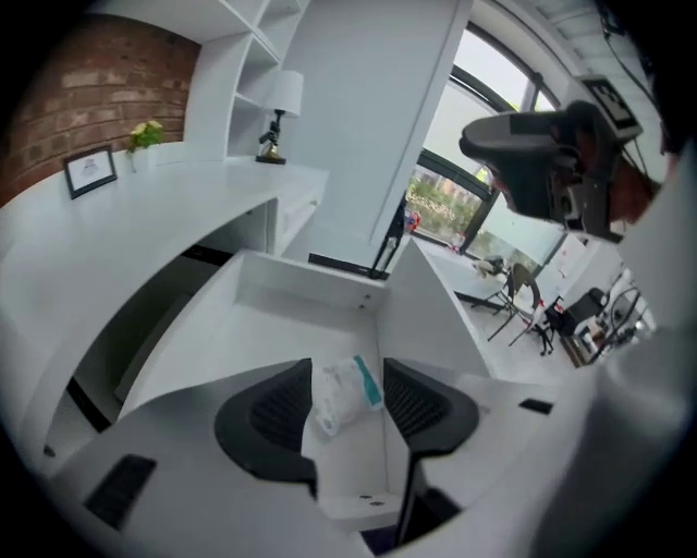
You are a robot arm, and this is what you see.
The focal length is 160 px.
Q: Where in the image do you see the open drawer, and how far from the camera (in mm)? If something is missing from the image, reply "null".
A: x=294, y=284, 318 millimeters
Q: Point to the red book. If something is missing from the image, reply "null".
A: null
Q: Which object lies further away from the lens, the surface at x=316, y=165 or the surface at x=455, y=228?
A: The surface at x=455, y=228
